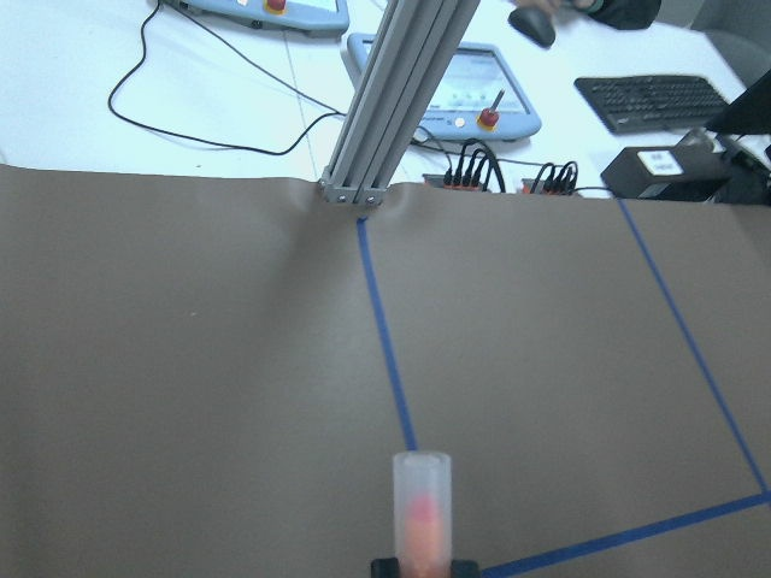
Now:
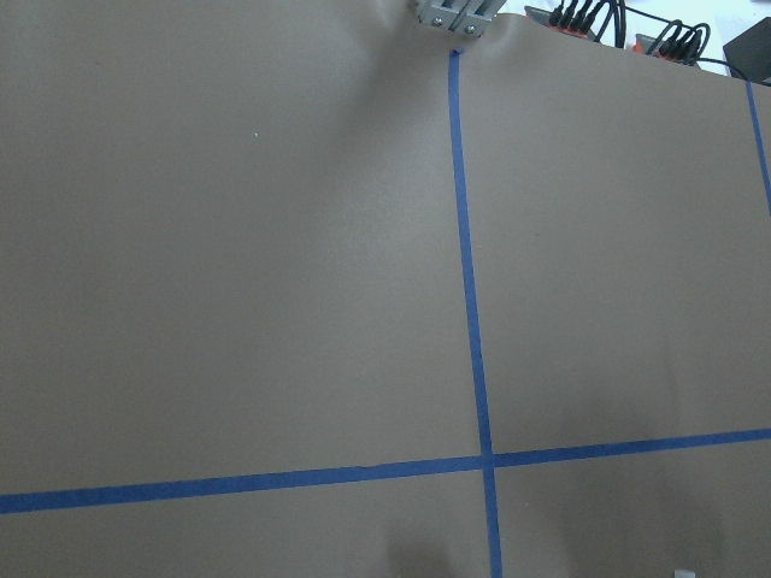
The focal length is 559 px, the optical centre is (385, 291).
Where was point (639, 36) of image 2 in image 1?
[524, 180]
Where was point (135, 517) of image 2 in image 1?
out of view
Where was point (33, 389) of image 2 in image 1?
out of view
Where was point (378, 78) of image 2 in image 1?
[297, 251]
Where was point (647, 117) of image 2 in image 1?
[538, 243]
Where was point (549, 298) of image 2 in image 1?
[483, 412]
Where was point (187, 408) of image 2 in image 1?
out of view
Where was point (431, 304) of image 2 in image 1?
[372, 436]
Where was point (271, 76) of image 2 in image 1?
[203, 264]
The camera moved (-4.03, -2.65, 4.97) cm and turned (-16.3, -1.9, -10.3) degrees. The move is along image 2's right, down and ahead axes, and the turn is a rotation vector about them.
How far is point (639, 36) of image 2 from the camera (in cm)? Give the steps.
Same point in image 1: (524, 180)
Lens distortion: small
Without the rotation = (524, 180) rotated by (16.3, 1.9, 10.3) degrees = (594, 31)
Shift in x = 594 - 639 = -45 px
Pixels from centre = 594 - 385 = 209 px
Depth = (focal length × move right - pixels from centre × move ahead) / shift = (559 × (-4.03) - 209 × 4.97) / (-45) = (-2252.77 - 1038.73) / (-45) = -3291.5 / (-45) = 73.1 cm
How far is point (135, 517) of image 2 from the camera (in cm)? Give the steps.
Same point in image 1: out of view, so can't triangulate
Depth ≈ 33.4 cm
